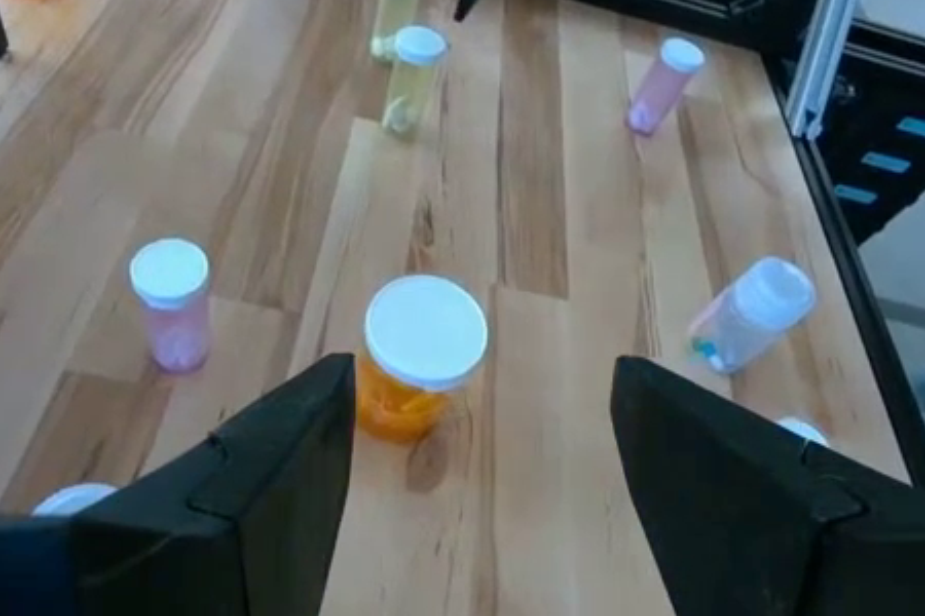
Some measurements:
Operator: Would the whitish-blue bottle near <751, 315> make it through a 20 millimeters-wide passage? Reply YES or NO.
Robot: NO
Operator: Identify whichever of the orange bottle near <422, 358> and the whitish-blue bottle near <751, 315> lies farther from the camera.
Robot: whitish-blue bottle
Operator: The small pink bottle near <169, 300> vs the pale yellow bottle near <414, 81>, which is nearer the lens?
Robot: small pink bottle
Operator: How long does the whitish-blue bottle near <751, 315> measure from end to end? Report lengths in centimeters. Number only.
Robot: 6.6
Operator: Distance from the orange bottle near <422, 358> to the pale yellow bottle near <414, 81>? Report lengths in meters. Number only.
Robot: 0.186
